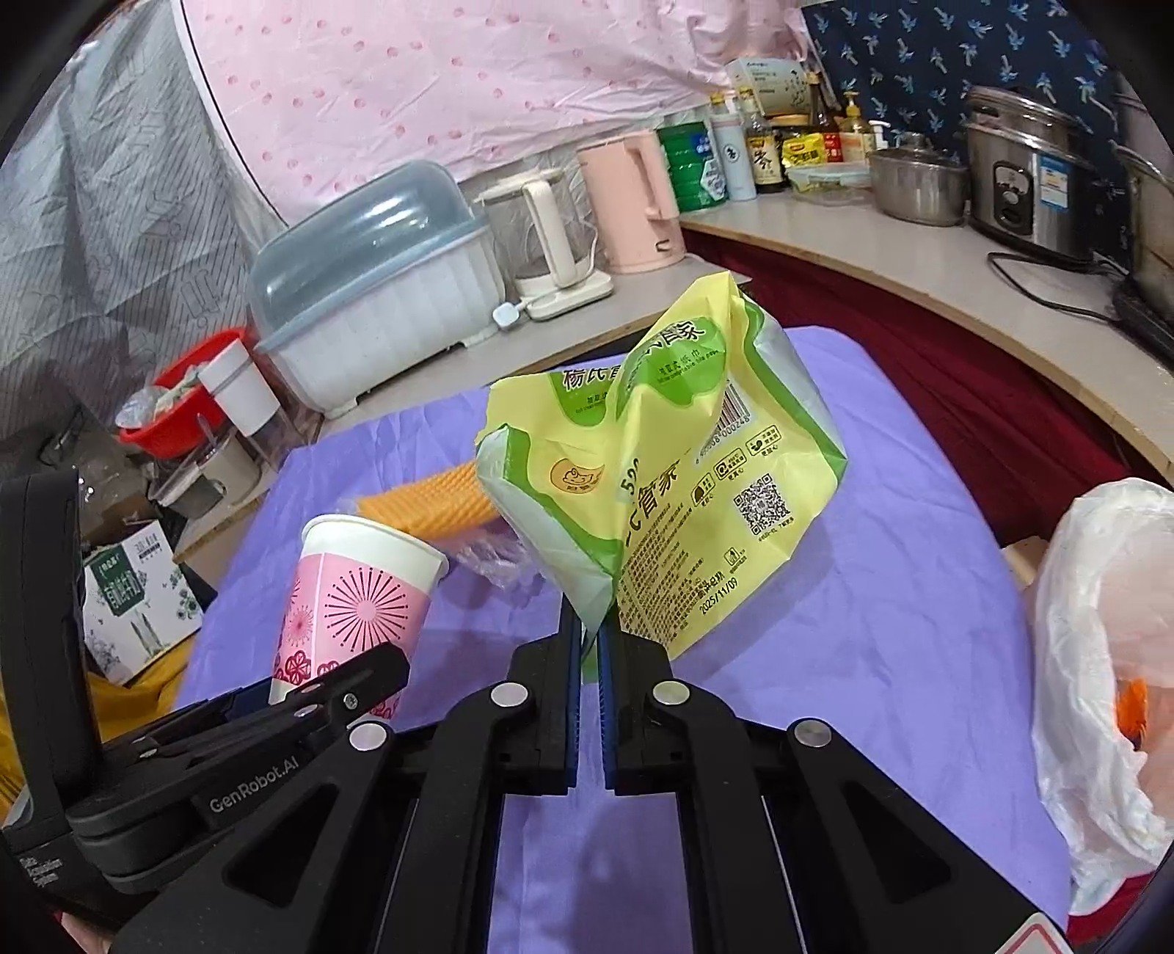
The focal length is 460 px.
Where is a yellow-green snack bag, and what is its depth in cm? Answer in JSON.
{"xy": [658, 481], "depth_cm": 12.4}
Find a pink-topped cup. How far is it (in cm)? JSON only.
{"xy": [365, 581], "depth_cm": 15.9}
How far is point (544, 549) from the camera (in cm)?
11.3
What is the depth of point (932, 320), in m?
0.379
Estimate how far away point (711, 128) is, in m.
0.646
